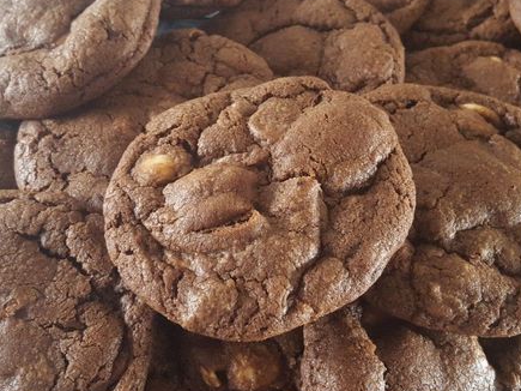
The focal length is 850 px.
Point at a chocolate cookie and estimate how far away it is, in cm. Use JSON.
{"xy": [258, 206], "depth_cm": 24.2}
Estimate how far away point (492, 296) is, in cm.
24.5
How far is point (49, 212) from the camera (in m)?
0.267
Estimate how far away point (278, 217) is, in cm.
23.7
